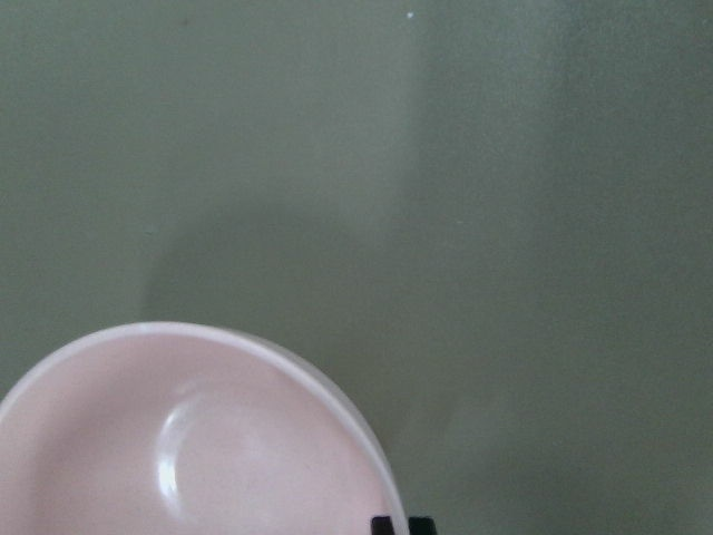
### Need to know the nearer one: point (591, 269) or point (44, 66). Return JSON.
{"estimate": "point (591, 269)"}

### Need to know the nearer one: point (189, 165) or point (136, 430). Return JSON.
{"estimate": "point (136, 430)"}

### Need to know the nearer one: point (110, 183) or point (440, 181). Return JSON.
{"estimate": "point (440, 181)"}

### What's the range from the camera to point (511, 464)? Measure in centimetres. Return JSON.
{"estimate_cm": 19.6}

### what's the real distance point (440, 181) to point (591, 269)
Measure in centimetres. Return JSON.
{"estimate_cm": 6.4}

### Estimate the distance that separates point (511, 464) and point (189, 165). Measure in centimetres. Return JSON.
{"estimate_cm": 18.3}

